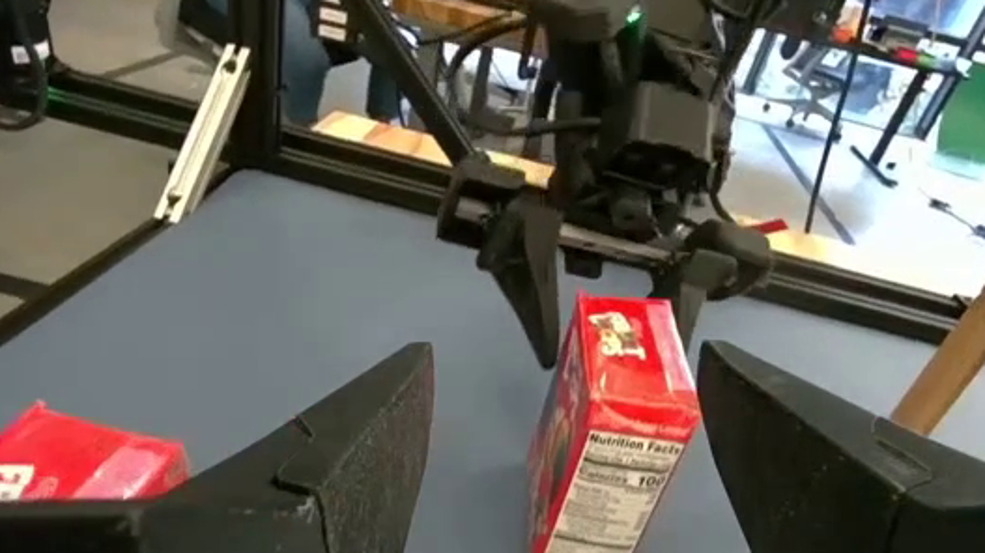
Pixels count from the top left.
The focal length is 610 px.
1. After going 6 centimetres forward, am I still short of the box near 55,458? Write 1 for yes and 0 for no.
0
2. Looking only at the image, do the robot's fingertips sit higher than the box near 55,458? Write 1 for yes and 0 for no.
1
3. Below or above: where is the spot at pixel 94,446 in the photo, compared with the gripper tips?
below
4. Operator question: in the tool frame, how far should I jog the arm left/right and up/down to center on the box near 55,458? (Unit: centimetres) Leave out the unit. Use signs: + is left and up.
[+12.4, -3.8]
